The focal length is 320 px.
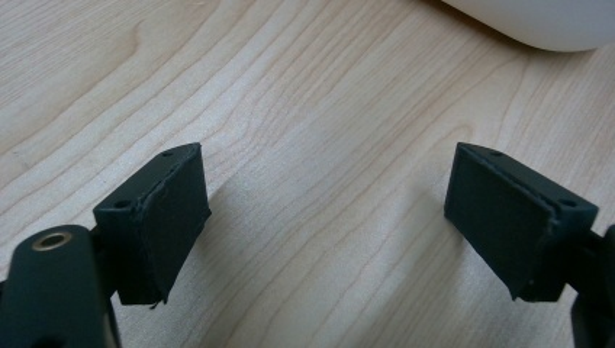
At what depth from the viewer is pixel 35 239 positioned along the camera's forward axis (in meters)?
0.064

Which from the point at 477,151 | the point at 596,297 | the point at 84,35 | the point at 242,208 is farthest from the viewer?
the point at 84,35

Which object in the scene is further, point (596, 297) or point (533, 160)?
point (533, 160)

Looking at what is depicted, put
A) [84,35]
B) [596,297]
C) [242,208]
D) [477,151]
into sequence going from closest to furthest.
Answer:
[596,297] → [477,151] → [242,208] → [84,35]

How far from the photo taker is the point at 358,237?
0.391 ft

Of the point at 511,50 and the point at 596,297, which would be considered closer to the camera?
the point at 596,297

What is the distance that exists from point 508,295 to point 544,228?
0.056 meters

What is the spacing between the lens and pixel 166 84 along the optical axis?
142 millimetres

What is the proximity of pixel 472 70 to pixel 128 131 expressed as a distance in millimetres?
159

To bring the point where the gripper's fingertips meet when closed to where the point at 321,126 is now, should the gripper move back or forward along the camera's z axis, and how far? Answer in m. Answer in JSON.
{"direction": "forward", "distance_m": 0.029}

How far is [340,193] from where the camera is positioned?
12.6cm

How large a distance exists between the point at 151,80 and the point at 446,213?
138mm

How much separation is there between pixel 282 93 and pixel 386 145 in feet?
0.170

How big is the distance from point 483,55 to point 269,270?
0.469ft

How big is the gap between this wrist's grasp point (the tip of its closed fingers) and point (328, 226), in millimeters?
28

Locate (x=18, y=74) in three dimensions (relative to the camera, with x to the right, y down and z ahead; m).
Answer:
(-0.130, -0.045, 0.141)

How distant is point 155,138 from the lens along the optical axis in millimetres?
132

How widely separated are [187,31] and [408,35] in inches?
4.29

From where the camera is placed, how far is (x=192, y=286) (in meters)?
0.111

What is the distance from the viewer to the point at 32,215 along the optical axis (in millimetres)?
118

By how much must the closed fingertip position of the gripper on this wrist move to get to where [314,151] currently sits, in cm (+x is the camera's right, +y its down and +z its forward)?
(-0.2, -0.5, 2.4)

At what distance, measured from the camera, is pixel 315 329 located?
107 millimetres

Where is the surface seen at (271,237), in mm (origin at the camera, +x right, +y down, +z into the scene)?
(-13, 24, 118)

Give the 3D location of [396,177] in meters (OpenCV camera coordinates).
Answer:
(0.036, 0.001, 0.129)

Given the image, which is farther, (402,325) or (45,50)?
(45,50)

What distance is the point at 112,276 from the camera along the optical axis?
0.070m

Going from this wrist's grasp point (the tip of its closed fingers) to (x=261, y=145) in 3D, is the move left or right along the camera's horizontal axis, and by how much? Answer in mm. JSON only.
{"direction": "left", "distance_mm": 24}
